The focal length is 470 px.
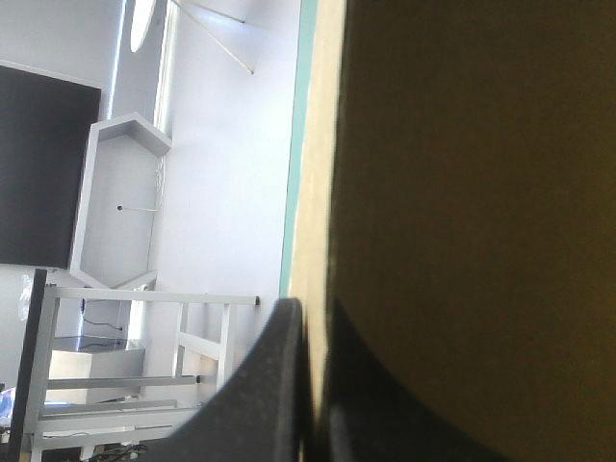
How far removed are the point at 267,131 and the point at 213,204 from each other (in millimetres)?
976

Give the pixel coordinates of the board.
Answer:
(463, 212)

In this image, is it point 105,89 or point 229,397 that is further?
point 105,89

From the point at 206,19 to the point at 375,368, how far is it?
4124mm

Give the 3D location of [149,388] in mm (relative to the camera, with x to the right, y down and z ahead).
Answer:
(-1095, 1292, 3418)

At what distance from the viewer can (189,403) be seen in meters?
3.392

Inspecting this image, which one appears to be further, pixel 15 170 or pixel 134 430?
pixel 15 170

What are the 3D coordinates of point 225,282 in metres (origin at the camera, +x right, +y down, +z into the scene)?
(-0.525, 0.509, 3.216)

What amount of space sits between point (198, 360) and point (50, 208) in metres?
2.787

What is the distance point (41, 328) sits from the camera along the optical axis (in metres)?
2.123

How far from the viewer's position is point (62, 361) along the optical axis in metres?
4.669

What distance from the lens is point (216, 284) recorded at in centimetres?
338.0

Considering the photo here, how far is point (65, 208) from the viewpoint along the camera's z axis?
203.16 inches

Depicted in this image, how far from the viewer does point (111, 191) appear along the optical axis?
17.519 feet

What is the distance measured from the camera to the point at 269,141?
287.4 centimetres

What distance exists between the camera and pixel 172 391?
3.441 metres

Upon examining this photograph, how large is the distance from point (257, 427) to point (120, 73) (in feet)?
19.835

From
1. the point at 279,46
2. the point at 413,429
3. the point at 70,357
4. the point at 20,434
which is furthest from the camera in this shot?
the point at 70,357
